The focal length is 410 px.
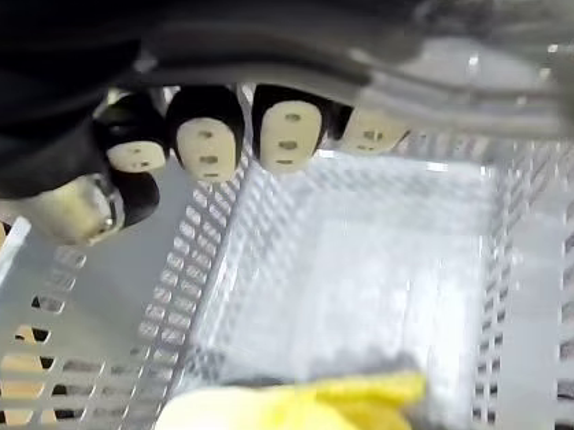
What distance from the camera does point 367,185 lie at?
38.7 centimetres

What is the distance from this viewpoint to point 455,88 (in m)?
0.064

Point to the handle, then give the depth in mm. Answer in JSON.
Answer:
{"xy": [537, 21], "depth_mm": 61}

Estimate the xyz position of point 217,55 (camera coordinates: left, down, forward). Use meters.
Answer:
(0.011, -0.027, 0.066)

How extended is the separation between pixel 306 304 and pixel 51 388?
0.674 feet

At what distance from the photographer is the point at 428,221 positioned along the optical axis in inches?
14.25

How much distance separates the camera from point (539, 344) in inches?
7.53

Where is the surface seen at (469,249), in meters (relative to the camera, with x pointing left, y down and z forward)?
(-0.136, 0.025, 0.347)

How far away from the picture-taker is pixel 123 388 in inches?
11.55

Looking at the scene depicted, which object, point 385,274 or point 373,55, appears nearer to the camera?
point 373,55

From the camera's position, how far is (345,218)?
0.383 m

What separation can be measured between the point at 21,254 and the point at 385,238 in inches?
10.89

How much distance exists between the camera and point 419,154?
1.237ft

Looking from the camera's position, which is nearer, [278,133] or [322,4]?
[322,4]

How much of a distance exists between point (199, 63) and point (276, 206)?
0.334m

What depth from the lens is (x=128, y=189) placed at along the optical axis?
10.1 centimetres

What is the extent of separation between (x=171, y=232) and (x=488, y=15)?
0.924 feet

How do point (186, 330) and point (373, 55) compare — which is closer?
point (373, 55)
